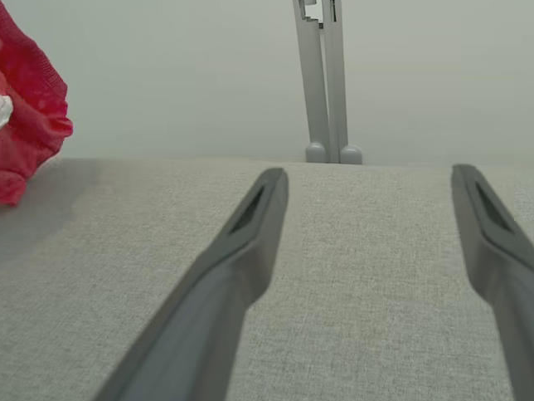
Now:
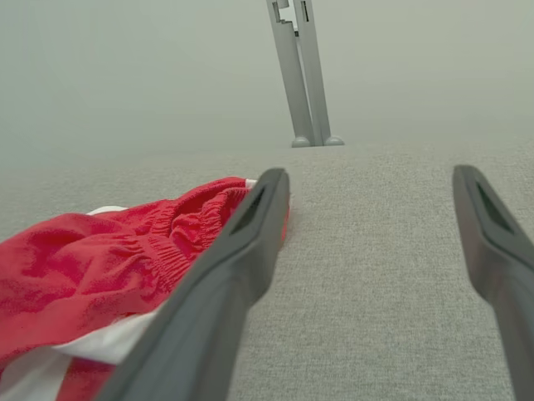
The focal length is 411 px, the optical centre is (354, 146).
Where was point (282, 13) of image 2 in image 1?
[308, 10]
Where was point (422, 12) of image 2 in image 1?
[460, 23]
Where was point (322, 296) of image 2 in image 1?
[329, 379]
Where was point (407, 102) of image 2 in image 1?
[433, 118]
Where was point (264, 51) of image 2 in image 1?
[285, 49]
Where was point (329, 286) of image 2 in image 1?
[338, 365]
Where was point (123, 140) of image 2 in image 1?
[130, 128]
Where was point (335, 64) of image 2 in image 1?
[360, 70]
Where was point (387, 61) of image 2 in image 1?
[416, 72]
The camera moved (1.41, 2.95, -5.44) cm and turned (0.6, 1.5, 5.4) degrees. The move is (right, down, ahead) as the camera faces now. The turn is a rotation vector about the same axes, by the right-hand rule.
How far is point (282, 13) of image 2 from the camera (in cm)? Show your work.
In image 1: (308, 10)
Lens distortion: small
Without the rotation = (308, 10) rotated by (-0.6, -1.5, -5.4) degrees = (285, 20)
Disparity in y = 20 - 13 = 7 px, too small to triangulate
Depth ~ 72.8 cm
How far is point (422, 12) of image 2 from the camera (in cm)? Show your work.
In image 1: (460, 23)
Lens distortion: small
Without the rotation = (460, 23) rotated by (-0.6, -1.5, -5.4) degrees = (437, 20)
Disparity in x = 437 - 422 = 15 px
Pixels from centre = 437 - 354 = 83 px
Depth = (focal length * move right - pixels from centre * move ahead) / disparity = (411 * 1.41 - 83 * (-5.44)) / 15 = (579.51 - (-451.52)) / 15 = 1031.03 / 15 = 68.7 cm
